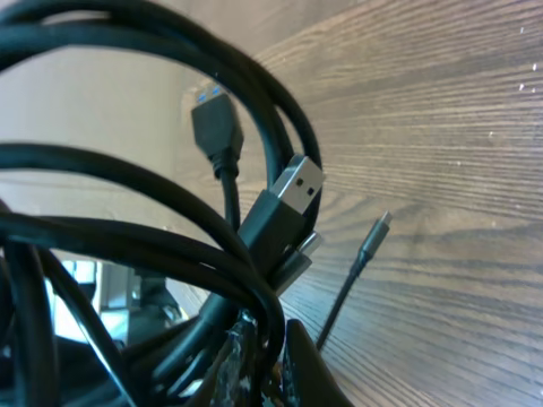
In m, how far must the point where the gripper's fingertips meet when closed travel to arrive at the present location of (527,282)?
0.155

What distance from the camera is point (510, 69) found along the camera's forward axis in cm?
19.3

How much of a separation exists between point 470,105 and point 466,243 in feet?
0.268

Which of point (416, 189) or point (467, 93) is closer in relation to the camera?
point (467, 93)

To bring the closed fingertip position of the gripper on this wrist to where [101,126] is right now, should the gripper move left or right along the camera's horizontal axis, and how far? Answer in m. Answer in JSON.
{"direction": "left", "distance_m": 0.338}

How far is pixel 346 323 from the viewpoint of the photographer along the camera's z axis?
29.9cm

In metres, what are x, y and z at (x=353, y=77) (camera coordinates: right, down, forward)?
(0.069, -0.106, 0.304)

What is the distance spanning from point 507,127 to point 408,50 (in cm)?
9.5

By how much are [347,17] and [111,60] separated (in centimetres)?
57.4

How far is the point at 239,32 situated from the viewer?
1.706ft

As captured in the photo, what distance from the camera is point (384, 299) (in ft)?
0.871

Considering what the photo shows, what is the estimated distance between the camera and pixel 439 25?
233 mm

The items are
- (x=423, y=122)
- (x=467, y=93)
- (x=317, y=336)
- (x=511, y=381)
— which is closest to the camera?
(x=511, y=381)

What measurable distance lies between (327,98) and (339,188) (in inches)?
3.38

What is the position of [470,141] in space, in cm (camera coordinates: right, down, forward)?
(11.8, -3.6, 21.2)

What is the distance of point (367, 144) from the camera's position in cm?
28.7

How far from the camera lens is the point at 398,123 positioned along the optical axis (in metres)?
0.259

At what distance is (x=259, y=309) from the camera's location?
107 millimetres

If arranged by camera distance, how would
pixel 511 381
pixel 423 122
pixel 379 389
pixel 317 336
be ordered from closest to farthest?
pixel 511 381, pixel 423 122, pixel 379 389, pixel 317 336

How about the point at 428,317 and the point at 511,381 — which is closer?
the point at 511,381

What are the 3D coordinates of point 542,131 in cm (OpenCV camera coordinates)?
(13.6, -3.6, 17.8)

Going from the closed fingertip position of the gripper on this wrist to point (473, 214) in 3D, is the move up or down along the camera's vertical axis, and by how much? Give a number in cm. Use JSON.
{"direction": "up", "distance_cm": 2.8}

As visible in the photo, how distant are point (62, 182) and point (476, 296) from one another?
2.396 ft

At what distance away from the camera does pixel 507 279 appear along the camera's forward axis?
19.0cm

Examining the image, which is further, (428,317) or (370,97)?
(370,97)

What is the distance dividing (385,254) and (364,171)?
0.067 metres

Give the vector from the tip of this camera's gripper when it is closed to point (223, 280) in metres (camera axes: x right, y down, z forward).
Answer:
(-0.016, -0.013, 0.006)
